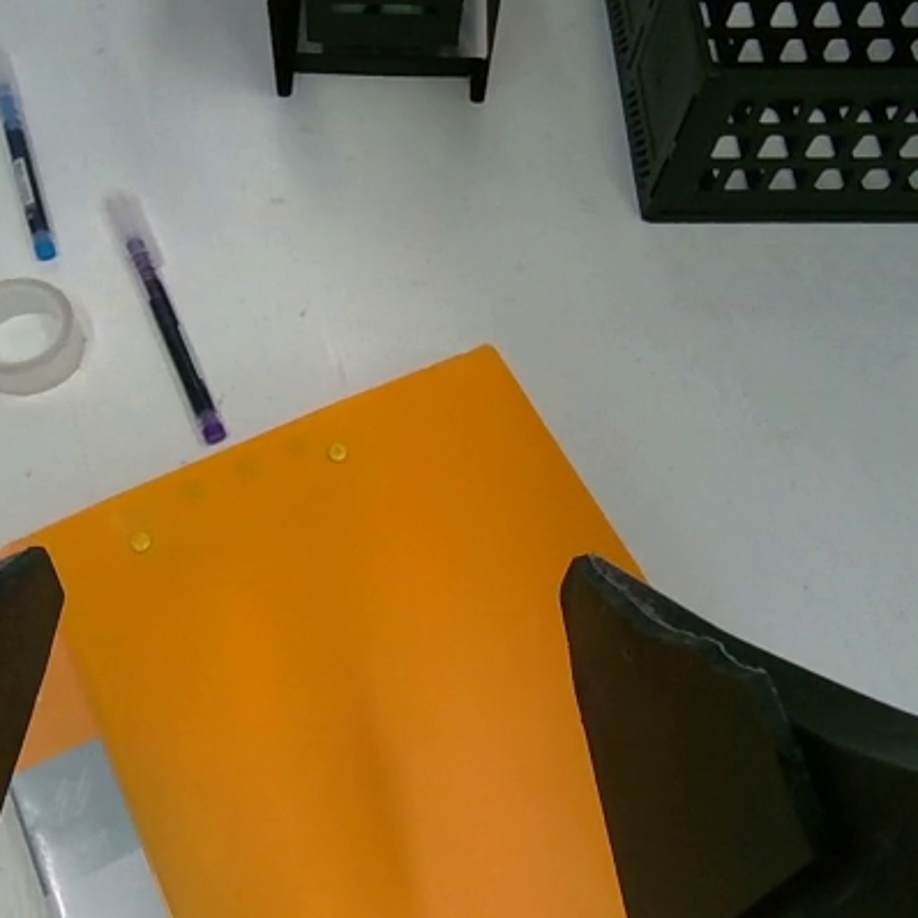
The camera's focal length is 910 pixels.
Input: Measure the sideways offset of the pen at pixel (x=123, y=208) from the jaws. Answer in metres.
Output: left 0.105
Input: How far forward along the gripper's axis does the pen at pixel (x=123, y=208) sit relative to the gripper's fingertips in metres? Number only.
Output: 0.296
